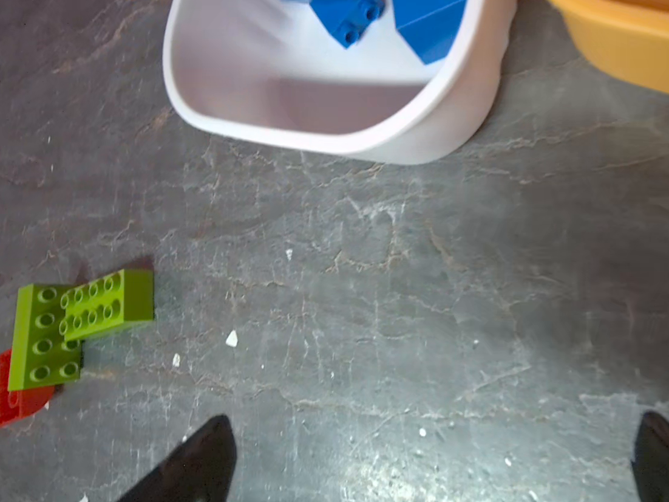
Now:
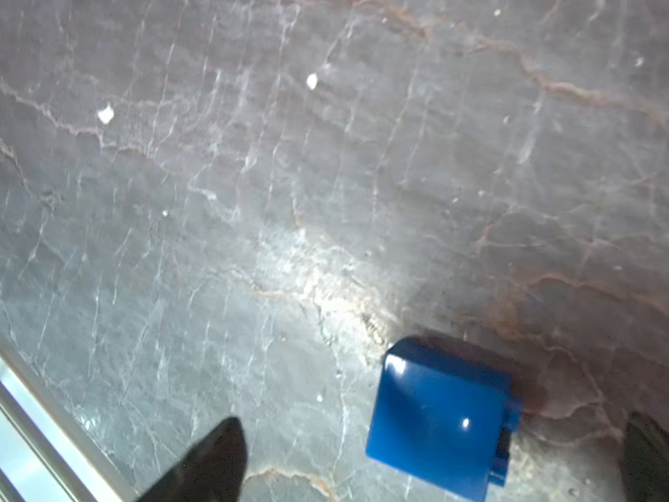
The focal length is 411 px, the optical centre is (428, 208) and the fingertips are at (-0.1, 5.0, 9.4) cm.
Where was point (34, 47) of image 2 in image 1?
[42, 468]
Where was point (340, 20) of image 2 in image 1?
[191, 396]
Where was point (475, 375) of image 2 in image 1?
out of view
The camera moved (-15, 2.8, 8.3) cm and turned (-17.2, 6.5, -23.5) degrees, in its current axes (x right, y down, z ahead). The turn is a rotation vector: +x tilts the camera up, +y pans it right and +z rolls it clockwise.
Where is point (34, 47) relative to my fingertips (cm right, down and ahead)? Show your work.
Match in image 1: (42, 468)
Lens distortion: small, but non-square pixels can throw off triangulation
Depth by eye ≈ 19.3 cm
Right of the camera ≈ -18.6 cm
Down from the camera ≈ -7.1 cm
Offset = (right, down, depth) − fingertips = (-18.6, -7.1, 19.3) − (-0.1, 5.0, 9.4) = (-18.5, -12.1, 9.9) cm
Between the fingers? no
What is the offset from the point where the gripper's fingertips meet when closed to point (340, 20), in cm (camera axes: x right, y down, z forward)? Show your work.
Match in image 1: (191, 396)
Lens distortion: small
Corrected for the turn = (191, 396) rotated by (17.2, -6.5, 23.5) degrees = (107, 155)
Disparity in x = 107 − 340 = -233 px
Pixels from centre = 107 − 428 = -321 px
Depth = (focal length × move right − pixels from centre × move ahead) / disparity = (411 × (-15) − (-321) × 8.3) / (-233) = (-6165 − (-2664.3)) / (-233) = -3500.7 / (-233) = 15.0 cm
Right of the camera ≈ -3.2 cm
Down from the camera ≈ -6.4 cm
Offset = (right, down, depth) − fingertips = (-3.2, -6.4, 15.0) − (-0.1, 5.0, 9.4) = (-3.1, -11.4, 5.6) cm
Between the fingers? no
